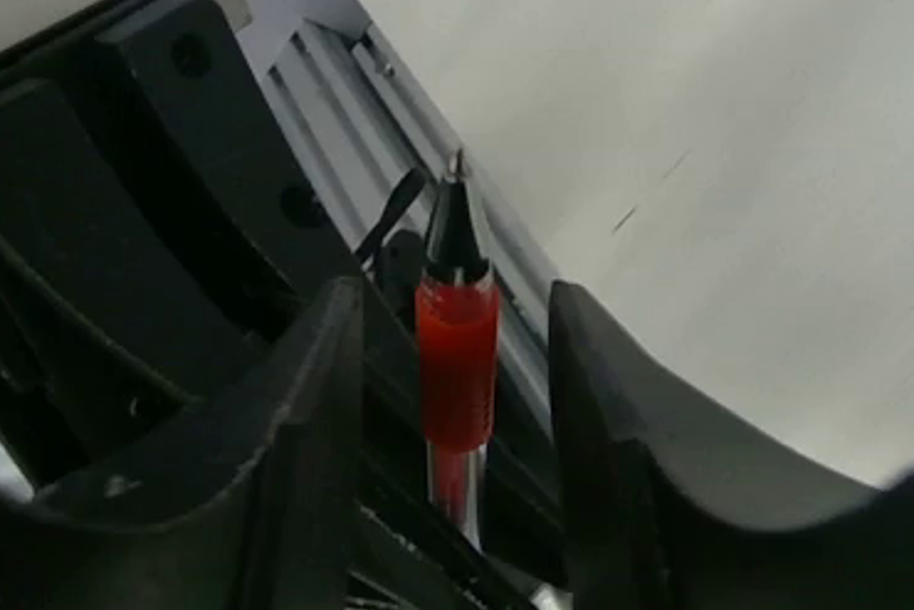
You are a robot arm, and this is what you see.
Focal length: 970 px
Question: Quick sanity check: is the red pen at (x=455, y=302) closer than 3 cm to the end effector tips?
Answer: Yes.

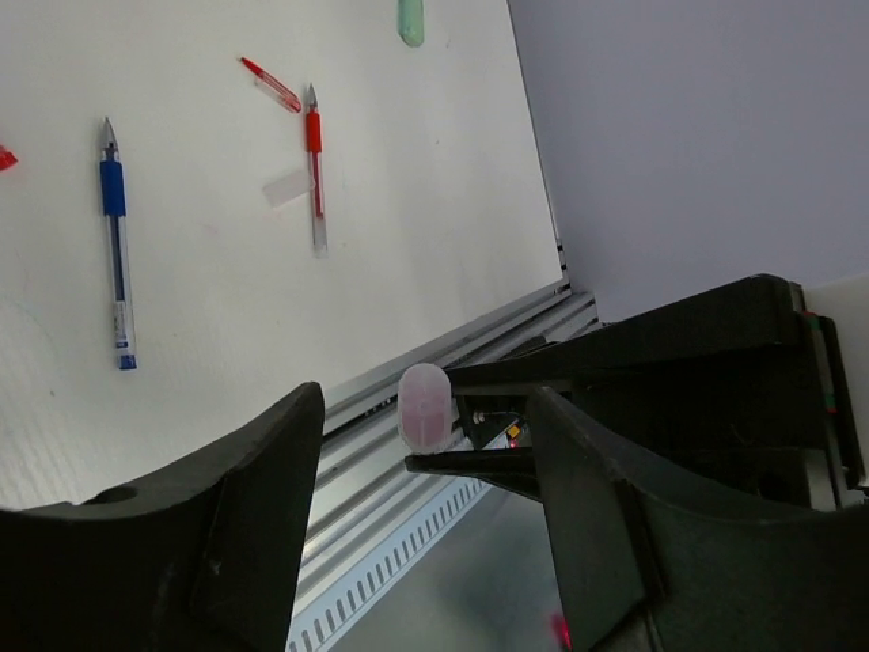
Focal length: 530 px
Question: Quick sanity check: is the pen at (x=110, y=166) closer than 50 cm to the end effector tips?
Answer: Yes.

